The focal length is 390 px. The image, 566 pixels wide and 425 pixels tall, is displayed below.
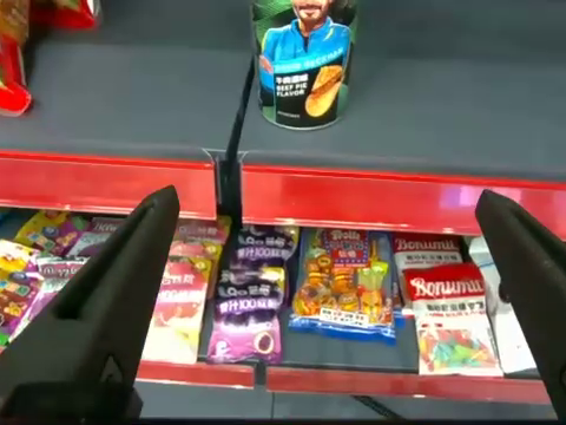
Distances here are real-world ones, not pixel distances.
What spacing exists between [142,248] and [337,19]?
0.587 ft

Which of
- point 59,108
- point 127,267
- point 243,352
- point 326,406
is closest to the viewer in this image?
point 127,267

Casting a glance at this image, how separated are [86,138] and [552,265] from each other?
0.896ft

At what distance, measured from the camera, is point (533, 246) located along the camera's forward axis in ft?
0.314

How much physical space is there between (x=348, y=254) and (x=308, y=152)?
16.21 inches

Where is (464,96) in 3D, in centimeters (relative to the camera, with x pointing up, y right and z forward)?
(9.1, 14.2, 29.6)

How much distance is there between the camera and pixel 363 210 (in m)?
0.251

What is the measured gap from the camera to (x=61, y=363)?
0.070 metres

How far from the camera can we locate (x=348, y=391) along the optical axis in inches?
22.42

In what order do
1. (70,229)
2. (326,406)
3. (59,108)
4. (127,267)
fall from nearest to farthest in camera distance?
(127,267)
(59,108)
(70,229)
(326,406)

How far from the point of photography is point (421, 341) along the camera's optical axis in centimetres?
56.7

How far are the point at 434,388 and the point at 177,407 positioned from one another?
594 millimetres

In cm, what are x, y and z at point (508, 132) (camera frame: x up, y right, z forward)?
(5.6, 16.0, 26.6)

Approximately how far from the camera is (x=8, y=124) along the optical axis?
283mm

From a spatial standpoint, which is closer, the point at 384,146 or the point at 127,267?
the point at 127,267

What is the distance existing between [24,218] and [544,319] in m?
0.835

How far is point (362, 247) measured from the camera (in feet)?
2.115

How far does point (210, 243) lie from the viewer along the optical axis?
0.666 m

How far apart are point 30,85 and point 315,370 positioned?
481 mm

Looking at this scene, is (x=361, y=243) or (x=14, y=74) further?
(x=361, y=243)

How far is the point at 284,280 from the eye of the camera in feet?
2.056

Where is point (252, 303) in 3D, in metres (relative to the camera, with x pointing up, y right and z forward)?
(-0.144, -0.047, 0.604)

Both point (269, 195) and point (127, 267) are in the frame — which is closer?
point (127, 267)
